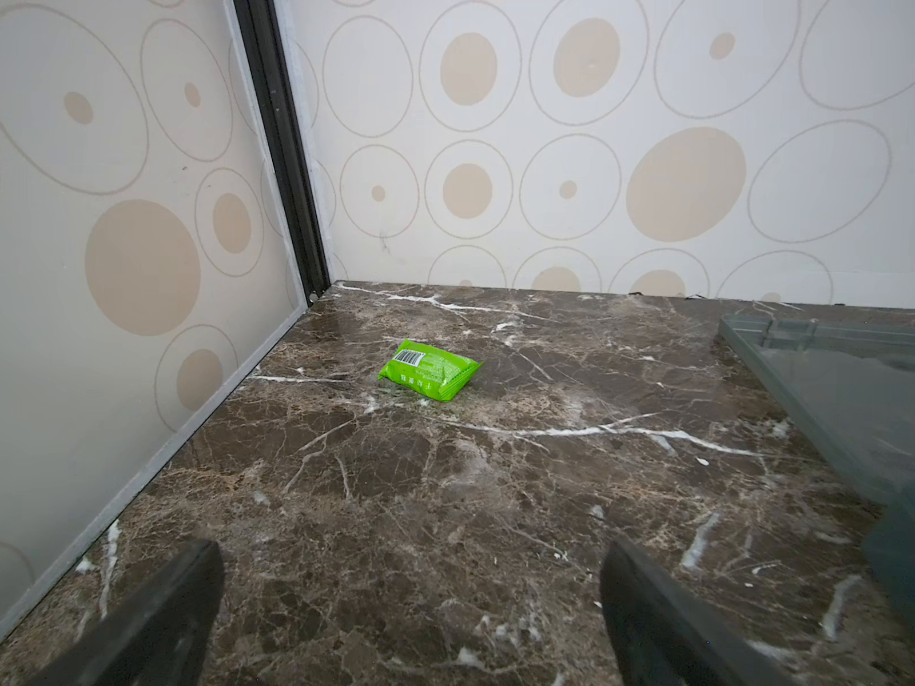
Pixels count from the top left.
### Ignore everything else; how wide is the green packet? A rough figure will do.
0.04m.

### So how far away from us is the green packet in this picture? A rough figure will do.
0.31m.

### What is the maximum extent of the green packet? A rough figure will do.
0.07m.

